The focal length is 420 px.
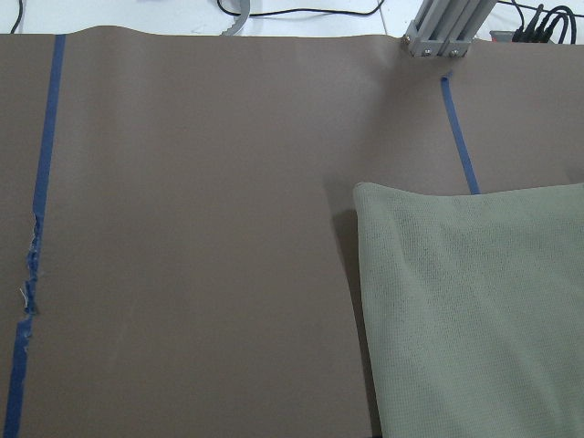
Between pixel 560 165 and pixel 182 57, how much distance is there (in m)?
0.410

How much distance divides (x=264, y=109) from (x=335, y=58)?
0.351 feet

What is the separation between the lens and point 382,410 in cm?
32.0

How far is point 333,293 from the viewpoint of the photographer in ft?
1.177

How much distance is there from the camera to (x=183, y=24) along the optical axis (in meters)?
0.590

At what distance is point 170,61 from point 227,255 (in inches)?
8.53

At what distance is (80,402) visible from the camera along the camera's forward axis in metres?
0.301

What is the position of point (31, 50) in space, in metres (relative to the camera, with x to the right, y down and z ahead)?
(-0.257, -0.168, 0.416)

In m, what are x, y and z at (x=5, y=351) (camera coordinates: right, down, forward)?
(-0.209, 0.095, 0.308)

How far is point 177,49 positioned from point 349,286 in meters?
0.298

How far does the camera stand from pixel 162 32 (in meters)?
0.580

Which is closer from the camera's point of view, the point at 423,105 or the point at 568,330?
the point at 568,330

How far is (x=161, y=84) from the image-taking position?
16.51 inches

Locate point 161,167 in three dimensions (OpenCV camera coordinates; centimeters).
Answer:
(-11.9, -4.9, 38.3)

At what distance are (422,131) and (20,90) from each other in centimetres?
39.2

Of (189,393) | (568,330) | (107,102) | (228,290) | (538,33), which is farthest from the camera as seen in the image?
(538,33)

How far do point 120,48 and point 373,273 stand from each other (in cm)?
33.4

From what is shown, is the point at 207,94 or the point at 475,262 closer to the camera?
the point at 475,262

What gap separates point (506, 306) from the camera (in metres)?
0.372

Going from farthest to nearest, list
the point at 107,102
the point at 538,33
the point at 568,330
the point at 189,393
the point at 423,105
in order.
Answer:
the point at 538,33, the point at 423,105, the point at 107,102, the point at 568,330, the point at 189,393

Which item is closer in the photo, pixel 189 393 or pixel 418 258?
pixel 189 393

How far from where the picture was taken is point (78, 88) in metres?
0.405

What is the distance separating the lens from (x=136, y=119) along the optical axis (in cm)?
40.0
